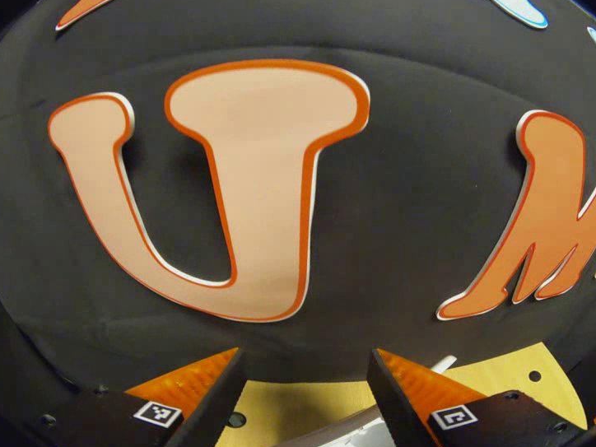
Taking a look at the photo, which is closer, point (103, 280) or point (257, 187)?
point (257, 187)

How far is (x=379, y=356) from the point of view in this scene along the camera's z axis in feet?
0.417

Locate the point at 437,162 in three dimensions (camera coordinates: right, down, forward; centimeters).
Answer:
(11.2, -5.7, 18.6)

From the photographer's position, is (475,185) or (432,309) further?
(432,309)

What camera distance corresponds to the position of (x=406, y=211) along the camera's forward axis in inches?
8.09

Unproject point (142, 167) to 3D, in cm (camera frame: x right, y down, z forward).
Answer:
(-12.7, -5.3, 18.6)

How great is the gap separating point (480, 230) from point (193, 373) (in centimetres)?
26.8

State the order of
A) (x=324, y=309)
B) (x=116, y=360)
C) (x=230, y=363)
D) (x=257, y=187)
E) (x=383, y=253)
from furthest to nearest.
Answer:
(x=116, y=360), (x=324, y=309), (x=383, y=253), (x=257, y=187), (x=230, y=363)

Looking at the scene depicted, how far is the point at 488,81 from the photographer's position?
144 mm

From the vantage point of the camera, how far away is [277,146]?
165mm

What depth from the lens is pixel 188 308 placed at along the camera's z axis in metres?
0.289

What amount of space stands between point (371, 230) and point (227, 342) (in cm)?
26.2

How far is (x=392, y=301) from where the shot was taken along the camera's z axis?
10.24 inches

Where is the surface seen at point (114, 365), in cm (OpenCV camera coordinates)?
(-39.7, 33.5, 38.1)

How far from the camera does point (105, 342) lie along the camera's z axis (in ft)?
1.137

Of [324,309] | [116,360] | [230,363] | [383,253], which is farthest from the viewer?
[116,360]

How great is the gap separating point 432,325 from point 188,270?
30.9 cm

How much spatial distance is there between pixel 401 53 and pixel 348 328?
0.317 m

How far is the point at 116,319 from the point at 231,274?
0.866 ft

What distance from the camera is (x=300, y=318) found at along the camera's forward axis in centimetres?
27.5

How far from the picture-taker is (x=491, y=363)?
0.410 metres

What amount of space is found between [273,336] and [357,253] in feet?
0.567

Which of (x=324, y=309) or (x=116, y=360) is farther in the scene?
(x=116, y=360)
